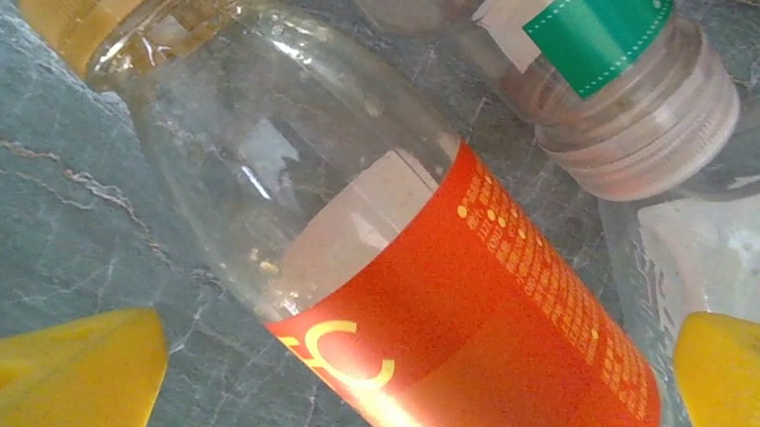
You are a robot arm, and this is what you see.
Question: The green-banded bottle located at (598, 13) — how far ahead of the fingertips along the approach axis? [inches]
Answer: 1.2 inches

Question: how far do my fingers have to go to hit the orange-labelled bottle located at (480, 330), each way
[inches]
Answer: Right by 0.4 inches, up by 0.1 inches, back by 0.0 inches

Question: Does the end effector need a leftward or rightward shift to align with the green-banded bottle located at (598, 13)?
Answer: Right

